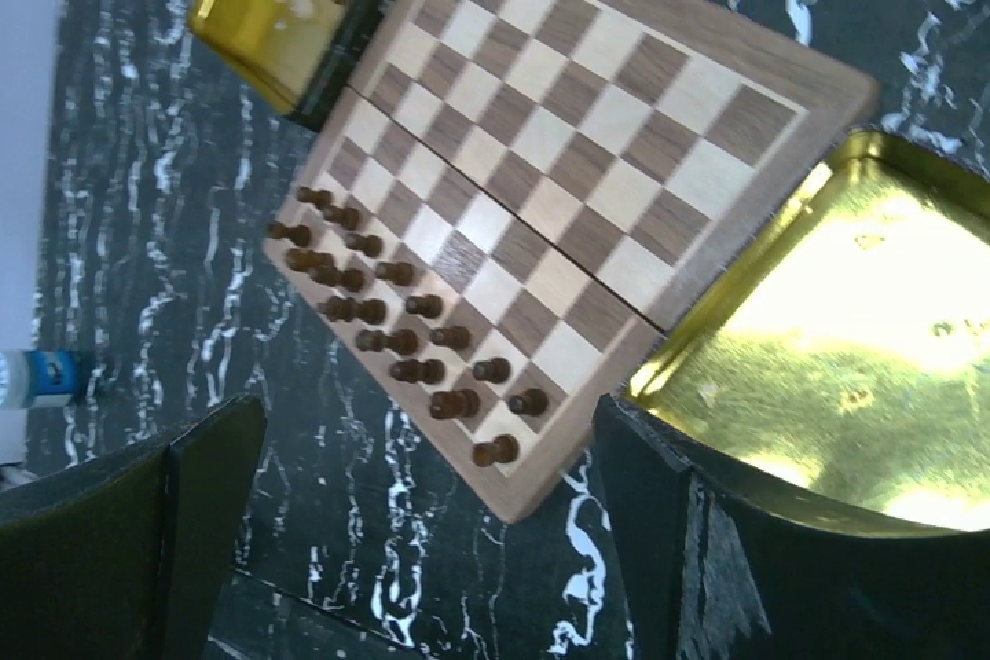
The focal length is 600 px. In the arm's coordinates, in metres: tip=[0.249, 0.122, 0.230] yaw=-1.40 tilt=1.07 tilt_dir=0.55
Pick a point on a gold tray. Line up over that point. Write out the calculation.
Gold tray: pixel (846, 365)
Where the gripper would land: (655, 393)
Gap right in the image ≈ 0.090 m
Gap up in the image ≈ 0.013 m
Image right, in the arm's axes = (cos(yaw), sin(yaw)) = (cos(-1.40), sin(-1.40)) = (0.170, -0.985)
Image up, in the arm's axes = (-sin(yaw), cos(yaw)) = (0.985, 0.170)
Move = gap right · image right + gap up · image up = 0.090 · (0.170, -0.985) + 0.013 · (0.985, 0.170) = (0.028, -0.086) m
New position = tip + move = (0.249, 0.122) + (0.028, -0.086) = (0.277, 0.036) m
Length of the move = √(0.028² + (-0.086)²) = 0.090 m
Already lined up (within 0.02 m)? 0.090 ≥ 0.02, so no
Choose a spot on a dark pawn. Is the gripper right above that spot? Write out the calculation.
Dark pawn: pixel (492, 453)
Where the gripper would land: (655, 393)
Gap right in the image ≈ -0.076 m
Gap up in the image ≈ -0.033 m
Image right, in the arm's axes = (cos(yaw), sin(yaw)) = (cos(-1.40), sin(-1.40)) = (0.170, -0.985)
Image up, in the arm's axes = (-sin(yaw), cos(yaw)) = (0.985, 0.170)
Move = gap right · image right + gap up · image up = -0.076 · (0.170, -0.985) + (-0.033) · (0.985, 0.170) = (-0.045, 0.069) m
New position = tip + move = (0.249, 0.122) + (-0.045, 0.069) = (0.204, 0.191) m
Length of the move = √((-0.045)² + 0.069²) = 0.082 m
Lined up (within 0.02 m)? 0.082 ≥ 0.02, so no
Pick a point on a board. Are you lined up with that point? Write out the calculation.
Board: pixel (569, 143)
Where the gripper would land: (655, 393)
Gap right in the image ≈ -0.036 m
Gap up in the image ≈ 0.140 m
Image right, in the arm's axes = (cos(yaw), sin(yaw)) = (cos(-1.40), sin(-1.40)) = (0.170, -0.985)
Image up, in the arm's axes = (-sin(yaw), cos(yaw)) = (0.985, 0.170)
Move = gap right · image right + gap up · image up = -0.036 · (0.170, -0.985) + 0.140 · (0.985, 0.170) = (0.132, 0.059) m
New position = tip + move = (0.249, 0.122) + (0.132, 0.059) = (0.381, 0.181) m
Length of the move = √(0.132² + 0.059²) = 0.145 m
Lined up (within 0.02 m)? 0.145 ≥ 0.02, so no
